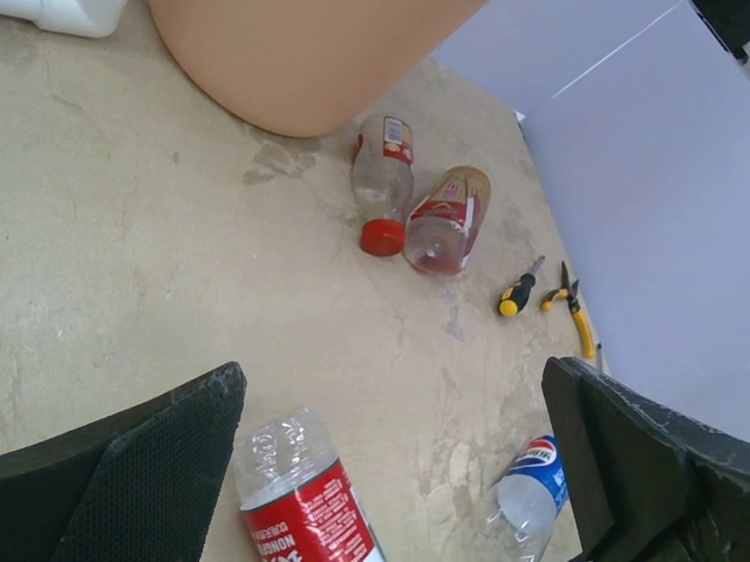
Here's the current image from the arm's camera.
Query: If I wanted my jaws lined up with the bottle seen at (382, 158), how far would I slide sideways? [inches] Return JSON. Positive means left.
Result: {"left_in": 1.4}
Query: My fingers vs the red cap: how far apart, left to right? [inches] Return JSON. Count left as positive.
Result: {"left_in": 1.3}
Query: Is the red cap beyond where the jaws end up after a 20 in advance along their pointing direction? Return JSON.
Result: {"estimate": false}
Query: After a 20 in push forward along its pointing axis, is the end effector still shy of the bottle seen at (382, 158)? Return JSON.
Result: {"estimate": false}
